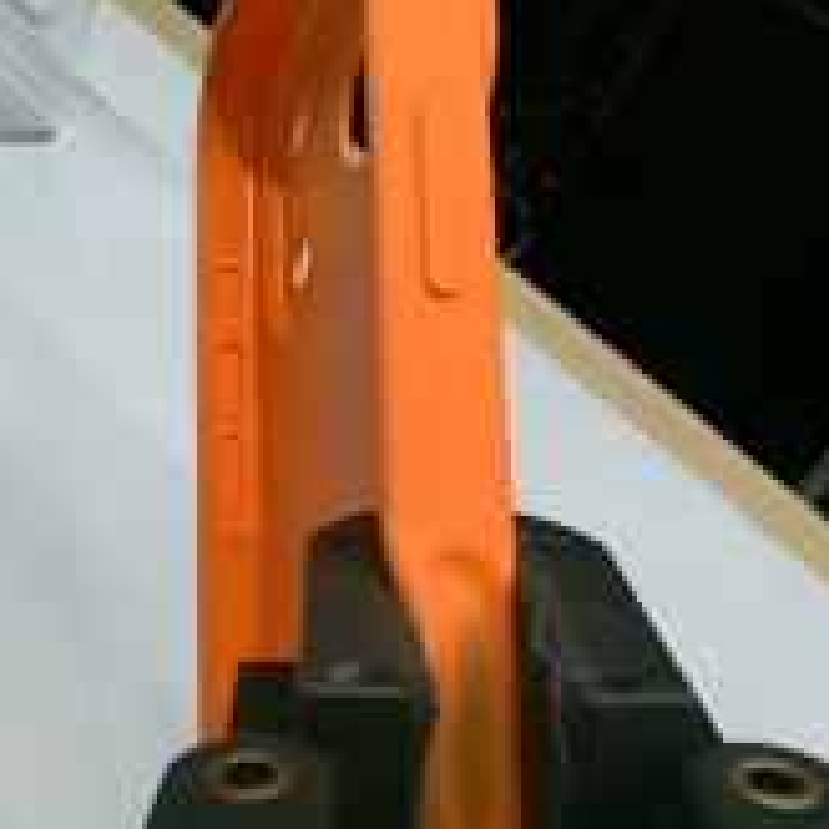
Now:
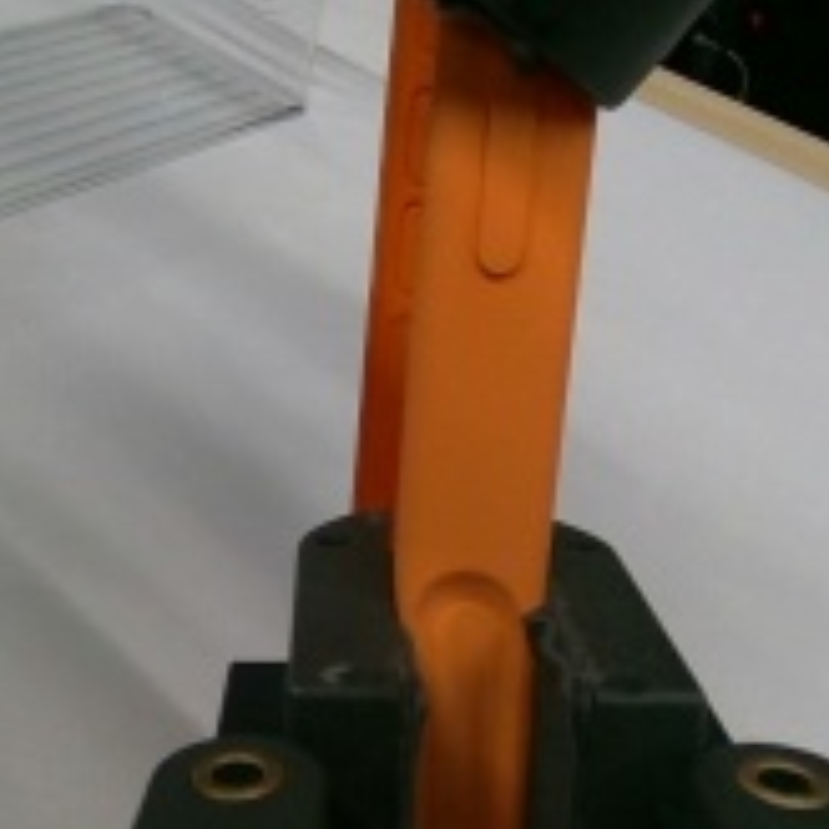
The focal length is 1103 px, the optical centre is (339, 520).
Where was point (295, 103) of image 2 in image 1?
[44, 130]
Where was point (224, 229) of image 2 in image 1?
out of view
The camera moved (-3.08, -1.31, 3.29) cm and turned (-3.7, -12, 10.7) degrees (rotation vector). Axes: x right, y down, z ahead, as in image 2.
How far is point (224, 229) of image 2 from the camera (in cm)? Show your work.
Match in image 1: out of view, so can't triangulate
Depth by eye ≈ 30.7 cm
